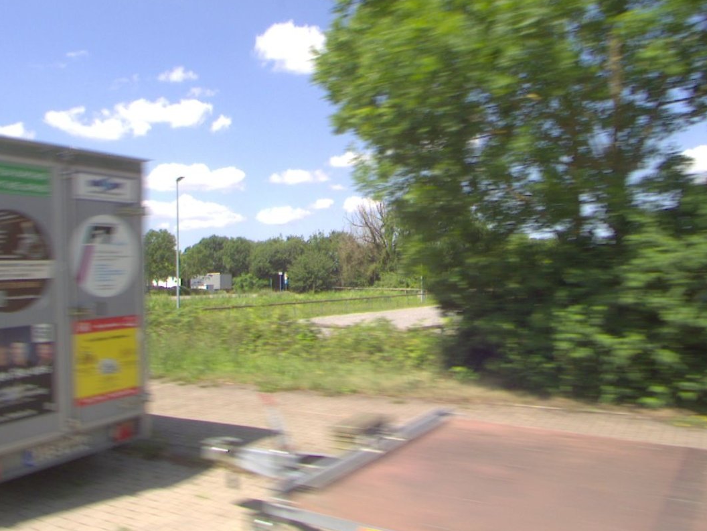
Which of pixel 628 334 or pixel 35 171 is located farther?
pixel 628 334

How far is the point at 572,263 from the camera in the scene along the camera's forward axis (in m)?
8.03

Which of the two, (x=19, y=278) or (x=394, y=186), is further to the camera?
(x=394, y=186)

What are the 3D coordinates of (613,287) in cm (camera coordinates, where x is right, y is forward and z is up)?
(286, 727, -23)

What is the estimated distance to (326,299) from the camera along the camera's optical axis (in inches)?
2157

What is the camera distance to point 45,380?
4.40 m

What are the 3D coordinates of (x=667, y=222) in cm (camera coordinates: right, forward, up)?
(332, 705, 43)

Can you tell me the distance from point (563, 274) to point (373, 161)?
4.11m

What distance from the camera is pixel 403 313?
45269mm

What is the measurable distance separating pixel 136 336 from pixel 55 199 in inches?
47.2

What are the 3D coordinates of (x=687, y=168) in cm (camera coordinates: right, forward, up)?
(489, 977, 135)

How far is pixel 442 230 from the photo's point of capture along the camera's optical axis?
1025 centimetres

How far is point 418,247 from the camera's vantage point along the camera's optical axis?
9875mm

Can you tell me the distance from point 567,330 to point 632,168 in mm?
2621

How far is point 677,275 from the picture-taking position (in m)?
6.57

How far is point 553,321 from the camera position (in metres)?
7.79

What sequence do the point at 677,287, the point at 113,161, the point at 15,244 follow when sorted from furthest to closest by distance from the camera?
the point at 677,287 > the point at 113,161 > the point at 15,244

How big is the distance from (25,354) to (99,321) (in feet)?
2.06

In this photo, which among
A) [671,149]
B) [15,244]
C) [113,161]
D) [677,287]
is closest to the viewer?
[15,244]

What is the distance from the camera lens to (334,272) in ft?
218

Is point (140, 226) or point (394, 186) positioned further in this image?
point (394, 186)

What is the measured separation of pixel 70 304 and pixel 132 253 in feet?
2.19

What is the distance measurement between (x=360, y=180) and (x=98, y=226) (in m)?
6.31
